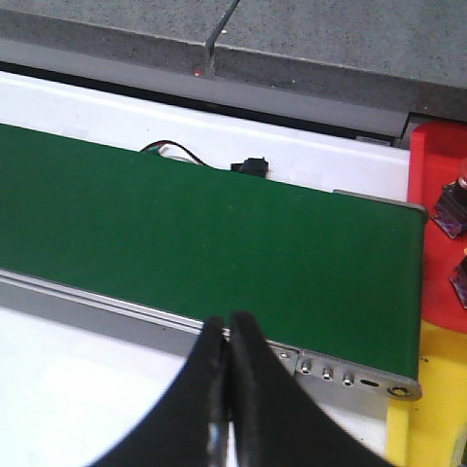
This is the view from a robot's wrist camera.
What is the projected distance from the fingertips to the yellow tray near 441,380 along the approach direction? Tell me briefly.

About 21.1 cm, forward only.

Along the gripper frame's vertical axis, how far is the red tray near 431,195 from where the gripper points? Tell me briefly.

Go 7.8 cm down.

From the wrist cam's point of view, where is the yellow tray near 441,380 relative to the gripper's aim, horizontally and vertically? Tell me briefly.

Move 16.4 cm right and 17.6 cm down.

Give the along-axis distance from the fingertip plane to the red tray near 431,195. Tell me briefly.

38.2 cm in the pointing direction.

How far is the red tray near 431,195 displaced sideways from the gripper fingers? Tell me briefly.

Looks like 21.0 cm right.

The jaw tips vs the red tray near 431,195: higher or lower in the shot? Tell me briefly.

The jaw tips are lower in the shot.

